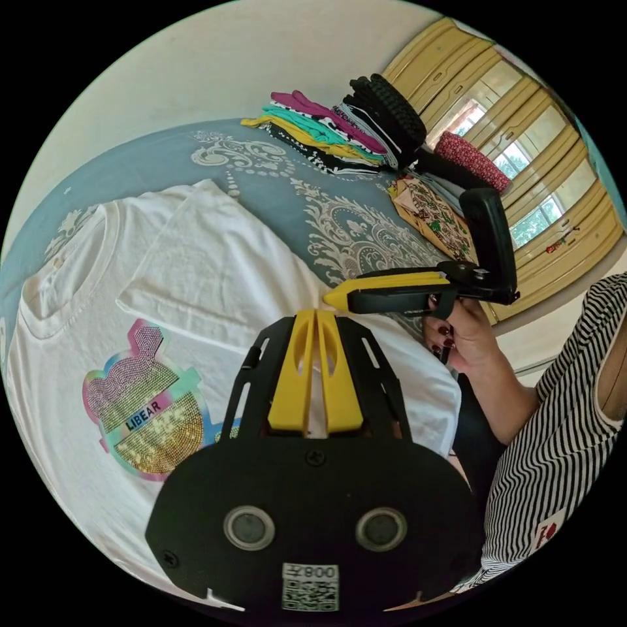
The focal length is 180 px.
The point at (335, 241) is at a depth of thirty centimetres.
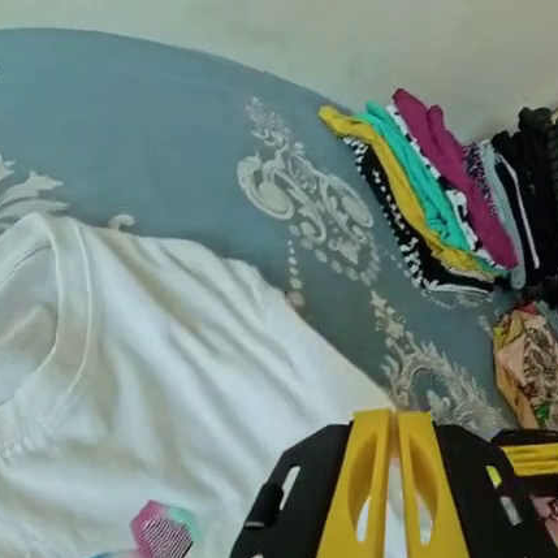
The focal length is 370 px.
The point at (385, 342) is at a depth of forty-seven centimetres.
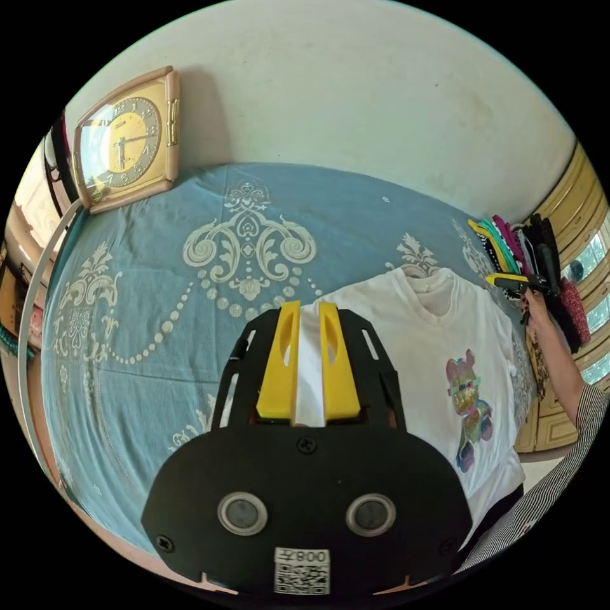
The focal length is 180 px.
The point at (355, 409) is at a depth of six centimetres.
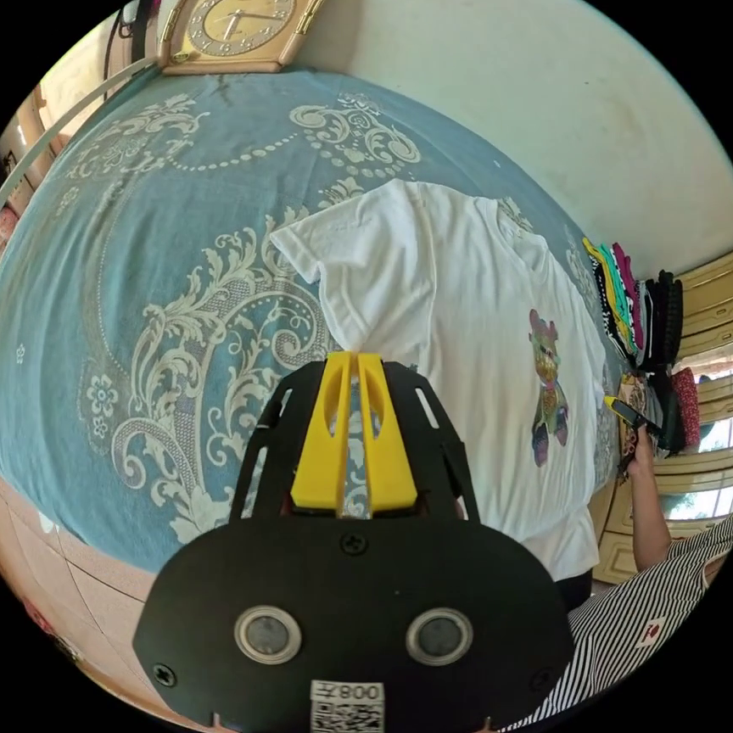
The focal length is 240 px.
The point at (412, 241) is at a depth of thirty centimetres.
